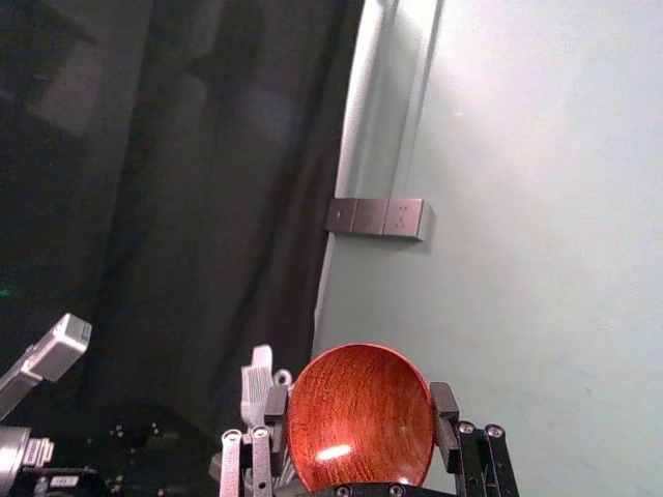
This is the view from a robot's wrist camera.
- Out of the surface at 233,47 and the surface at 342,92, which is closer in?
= surface at 233,47
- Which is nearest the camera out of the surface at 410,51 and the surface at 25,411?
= surface at 25,411
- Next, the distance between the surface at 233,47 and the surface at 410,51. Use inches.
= 17.1
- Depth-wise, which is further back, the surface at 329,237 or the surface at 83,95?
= surface at 329,237
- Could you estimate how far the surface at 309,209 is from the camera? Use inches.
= 40.0
